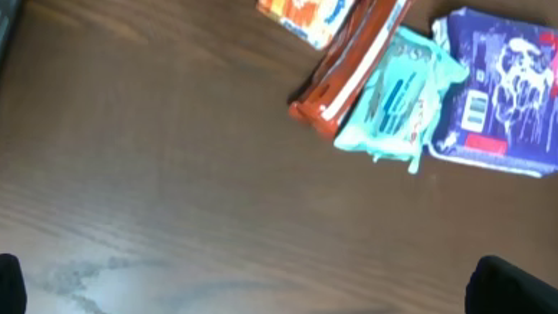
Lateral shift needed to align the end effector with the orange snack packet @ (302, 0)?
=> Right: 5.2cm
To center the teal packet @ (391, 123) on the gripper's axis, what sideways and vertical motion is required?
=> Right: 13.0cm, down: 11.4cm
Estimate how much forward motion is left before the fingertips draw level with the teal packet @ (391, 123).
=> 29.5cm
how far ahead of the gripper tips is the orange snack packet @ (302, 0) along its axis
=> 34.6cm
